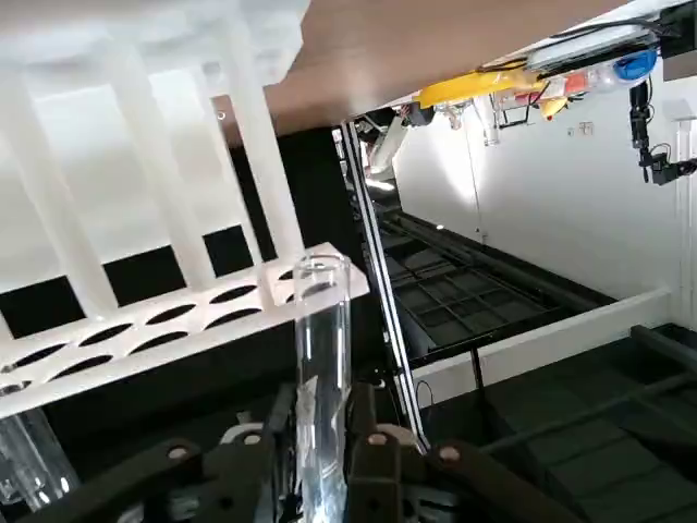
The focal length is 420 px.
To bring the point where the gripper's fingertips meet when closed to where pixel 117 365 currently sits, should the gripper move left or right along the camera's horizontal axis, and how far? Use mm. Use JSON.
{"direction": "left", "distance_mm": 68}

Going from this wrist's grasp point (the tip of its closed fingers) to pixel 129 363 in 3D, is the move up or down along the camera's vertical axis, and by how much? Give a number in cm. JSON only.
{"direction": "up", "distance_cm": 1.9}

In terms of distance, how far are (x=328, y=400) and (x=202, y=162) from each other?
3.79 inches

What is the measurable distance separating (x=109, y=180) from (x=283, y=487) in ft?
0.389

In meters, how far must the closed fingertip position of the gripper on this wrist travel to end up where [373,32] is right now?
0.168

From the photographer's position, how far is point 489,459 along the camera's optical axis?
10.0cm

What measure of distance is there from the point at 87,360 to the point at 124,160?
7.5 centimetres

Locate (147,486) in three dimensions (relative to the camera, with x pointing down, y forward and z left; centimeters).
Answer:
(4.8, 9.2, 4.5)

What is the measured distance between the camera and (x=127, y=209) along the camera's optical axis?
153mm

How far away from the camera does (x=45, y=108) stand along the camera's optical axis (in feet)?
0.438

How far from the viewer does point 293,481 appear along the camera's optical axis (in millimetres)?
145

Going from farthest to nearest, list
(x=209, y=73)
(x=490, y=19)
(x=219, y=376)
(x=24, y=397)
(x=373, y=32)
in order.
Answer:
1. (x=219, y=376)
2. (x=490, y=19)
3. (x=373, y=32)
4. (x=209, y=73)
5. (x=24, y=397)

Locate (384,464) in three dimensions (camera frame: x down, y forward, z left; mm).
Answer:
(45, 96, -8)

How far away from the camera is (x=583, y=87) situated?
87.2 cm

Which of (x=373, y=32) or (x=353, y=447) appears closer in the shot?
(x=353, y=447)

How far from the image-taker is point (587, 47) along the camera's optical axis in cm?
51.0

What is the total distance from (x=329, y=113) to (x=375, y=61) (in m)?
0.486

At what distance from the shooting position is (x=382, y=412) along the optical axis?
1538 mm

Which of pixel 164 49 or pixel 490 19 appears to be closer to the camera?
pixel 164 49

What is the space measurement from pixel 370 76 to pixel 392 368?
124.5 cm

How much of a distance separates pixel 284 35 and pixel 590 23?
0.397 metres

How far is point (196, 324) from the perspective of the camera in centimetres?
16.1

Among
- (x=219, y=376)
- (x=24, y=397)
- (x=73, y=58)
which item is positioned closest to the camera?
(x=73, y=58)

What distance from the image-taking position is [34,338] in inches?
7.18

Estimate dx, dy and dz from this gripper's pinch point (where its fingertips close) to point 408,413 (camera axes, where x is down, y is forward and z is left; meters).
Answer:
(0.480, 1.376, -0.221)

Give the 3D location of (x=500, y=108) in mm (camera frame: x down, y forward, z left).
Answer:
(-365, 965, -344)
